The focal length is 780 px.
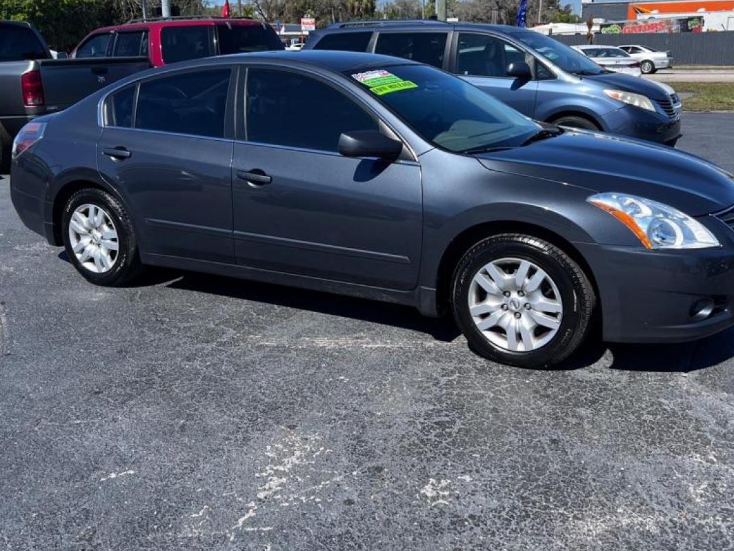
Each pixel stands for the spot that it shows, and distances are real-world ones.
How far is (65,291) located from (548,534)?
155 inches

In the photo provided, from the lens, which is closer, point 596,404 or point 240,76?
point 596,404

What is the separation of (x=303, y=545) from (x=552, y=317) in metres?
1.76

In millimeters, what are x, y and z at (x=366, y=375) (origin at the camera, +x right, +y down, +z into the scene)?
(-2, 518, 4069)

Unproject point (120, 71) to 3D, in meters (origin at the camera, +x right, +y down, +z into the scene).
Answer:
(-3.16, -2.61, 9.88)

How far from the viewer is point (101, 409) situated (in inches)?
149

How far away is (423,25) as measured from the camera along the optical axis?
9.31m

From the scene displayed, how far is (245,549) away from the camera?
2762 millimetres

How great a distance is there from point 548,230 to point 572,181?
0.28 meters

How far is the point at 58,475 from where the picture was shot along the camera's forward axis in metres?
3.23

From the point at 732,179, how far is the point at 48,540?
3923 mm

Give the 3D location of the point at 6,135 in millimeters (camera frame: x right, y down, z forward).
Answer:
(-4542, -1762, 9759)

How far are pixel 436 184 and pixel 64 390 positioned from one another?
7.14 feet

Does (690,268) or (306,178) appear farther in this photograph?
(306,178)

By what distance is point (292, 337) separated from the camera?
4.59 m

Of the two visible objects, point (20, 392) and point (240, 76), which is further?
point (240, 76)

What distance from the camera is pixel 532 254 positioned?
3.85m

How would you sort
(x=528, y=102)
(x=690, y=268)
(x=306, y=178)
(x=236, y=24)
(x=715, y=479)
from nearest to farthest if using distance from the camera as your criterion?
(x=715, y=479) < (x=690, y=268) < (x=306, y=178) < (x=528, y=102) < (x=236, y=24)

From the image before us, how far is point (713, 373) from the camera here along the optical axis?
4.00 m

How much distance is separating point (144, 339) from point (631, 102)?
6379mm

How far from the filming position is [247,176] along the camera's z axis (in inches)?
181

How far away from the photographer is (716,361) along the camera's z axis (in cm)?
414

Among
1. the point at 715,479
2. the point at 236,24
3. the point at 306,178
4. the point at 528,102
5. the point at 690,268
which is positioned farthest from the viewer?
the point at 236,24
